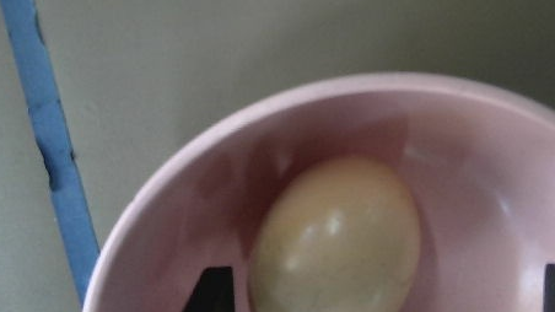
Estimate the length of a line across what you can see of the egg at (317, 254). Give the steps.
Real size ≈ 4.1 cm
Opposite edges: (262, 226), (404, 298)
Size in the image = √((404 − 262)² + (298 − 226)²) = 159 px
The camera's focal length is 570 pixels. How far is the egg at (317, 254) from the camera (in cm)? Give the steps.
Depth = focal length × real size / size in the image = 570 × 4.1 / 159 = 14.7 cm
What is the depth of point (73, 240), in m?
0.174
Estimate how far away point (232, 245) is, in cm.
15.5
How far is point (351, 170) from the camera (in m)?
0.148
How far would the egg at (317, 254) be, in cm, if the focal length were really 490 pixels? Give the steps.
Depth = focal length × real size / size in the image = 490 × 4.1 / 159 = 12.6 cm
